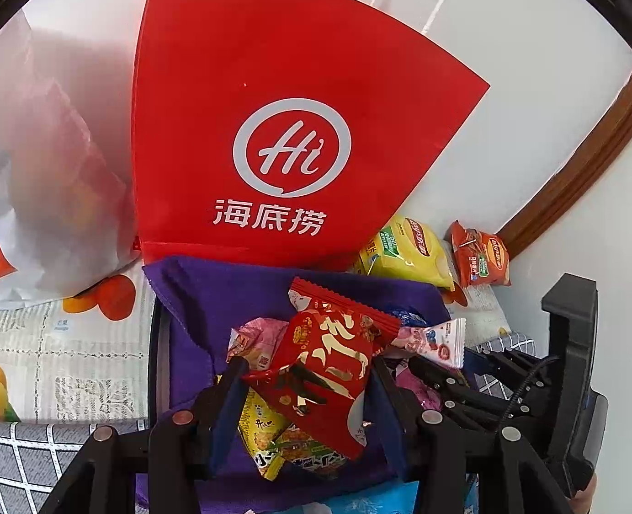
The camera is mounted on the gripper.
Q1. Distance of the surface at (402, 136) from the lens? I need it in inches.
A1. around 7.6 in

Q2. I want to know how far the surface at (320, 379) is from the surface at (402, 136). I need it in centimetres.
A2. around 17.9 cm

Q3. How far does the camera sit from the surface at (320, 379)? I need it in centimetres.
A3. around 9.5 cm

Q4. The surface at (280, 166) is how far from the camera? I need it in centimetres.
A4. around 19.8 cm

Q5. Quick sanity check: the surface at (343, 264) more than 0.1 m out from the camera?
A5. yes

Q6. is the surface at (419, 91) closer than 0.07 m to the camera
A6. no

